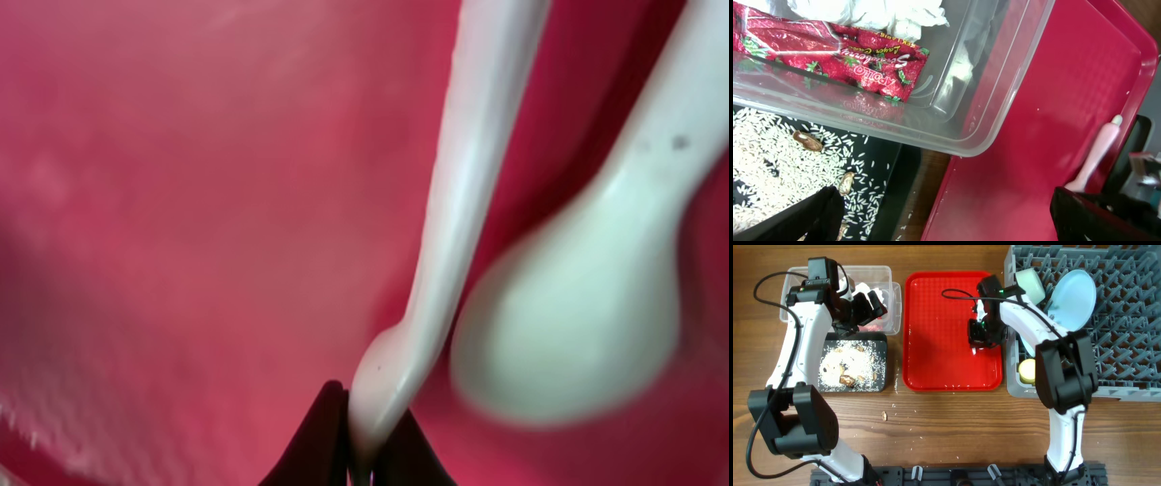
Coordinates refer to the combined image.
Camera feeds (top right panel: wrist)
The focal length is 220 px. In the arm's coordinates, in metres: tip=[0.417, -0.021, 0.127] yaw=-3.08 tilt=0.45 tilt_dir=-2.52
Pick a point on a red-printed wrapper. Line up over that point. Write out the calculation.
Red-printed wrapper: pixel (834, 56)
Going straight down, the gripper lands at: (896, 126)
Error right in the image ≈ -0.048 m
Error up in the image ≈ 0.065 m
Image right, in the arm's axes = (cos(yaw), sin(yaw)) = (cos(-3.08), sin(-3.08)) = (-0.998, -0.062)
Image up, in the arm's axes = (-sin(yaw), cos(yaw)) = (0.062, -0.998)
Move = error right * image right + error up * image up = -0.048 * (-0.998, -0.062) + 0.065 * (0.062, -0.998) = (0.052, -0.062) m
New position = tip + move = (0.417, -0.021) + (0.052, -0.062) = (0.469, -0.083) m
Distance to move = sqrt(0.052^2 + (-0.062)^2) = 0.081 m
Lined up before moving (within 0.02 m)? 0.081 >= 0.02, so no
